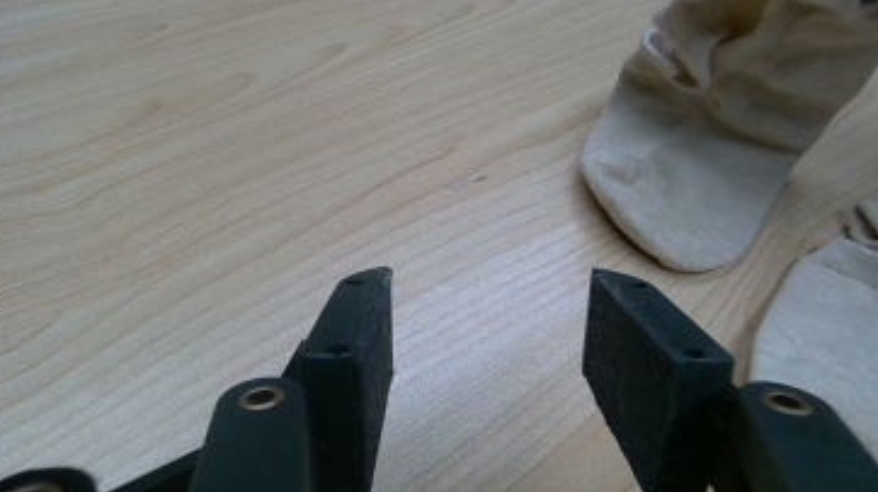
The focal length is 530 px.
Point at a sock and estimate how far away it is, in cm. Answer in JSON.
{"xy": [755, 59], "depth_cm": 17.7}
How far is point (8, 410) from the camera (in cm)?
14.5
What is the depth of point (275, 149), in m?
0.217
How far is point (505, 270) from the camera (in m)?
0.186
